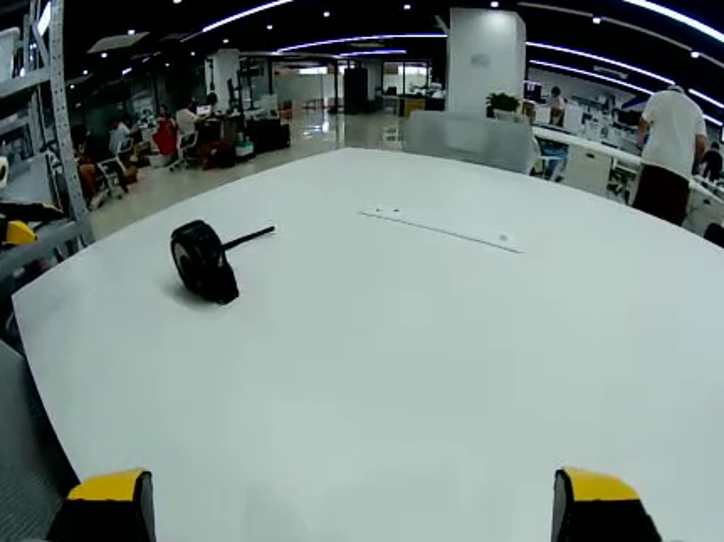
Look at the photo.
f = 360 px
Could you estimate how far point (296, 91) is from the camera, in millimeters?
About 5670 millimeters
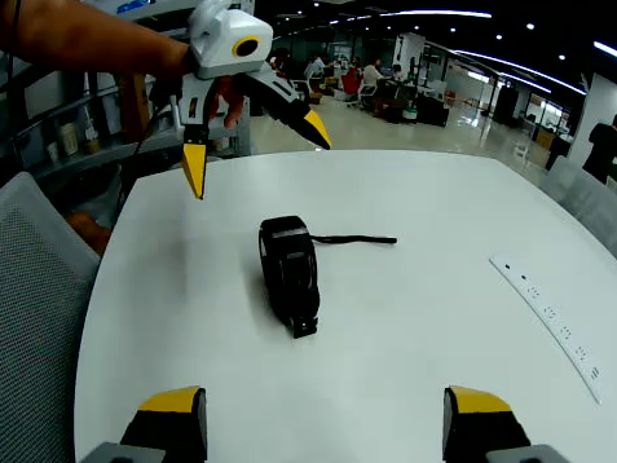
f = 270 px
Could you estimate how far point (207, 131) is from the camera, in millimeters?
About 235 millimeters
